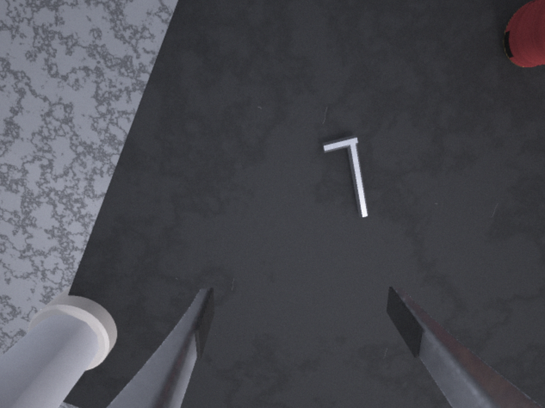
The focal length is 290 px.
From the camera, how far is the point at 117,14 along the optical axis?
1.01m

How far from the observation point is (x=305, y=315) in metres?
0.34

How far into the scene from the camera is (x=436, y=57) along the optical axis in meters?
0.27

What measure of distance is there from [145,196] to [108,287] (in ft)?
0.39

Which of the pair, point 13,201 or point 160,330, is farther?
point 13,201

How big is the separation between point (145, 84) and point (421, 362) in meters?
1.15

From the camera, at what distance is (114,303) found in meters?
0.34

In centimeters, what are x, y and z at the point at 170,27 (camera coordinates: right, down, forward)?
(-9.0, -15.5, 25.8)

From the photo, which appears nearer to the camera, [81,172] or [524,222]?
[524,222]

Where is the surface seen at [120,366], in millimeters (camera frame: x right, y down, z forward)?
(-187, 200, 359)

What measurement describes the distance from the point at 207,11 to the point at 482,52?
249 mm

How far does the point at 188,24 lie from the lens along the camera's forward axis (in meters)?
0.26

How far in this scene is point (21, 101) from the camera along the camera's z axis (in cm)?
108.7

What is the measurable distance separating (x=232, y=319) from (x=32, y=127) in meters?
1.24

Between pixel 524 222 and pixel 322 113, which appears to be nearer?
pixel 322 113

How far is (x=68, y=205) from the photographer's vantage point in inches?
47.14

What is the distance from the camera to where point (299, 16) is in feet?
0.84
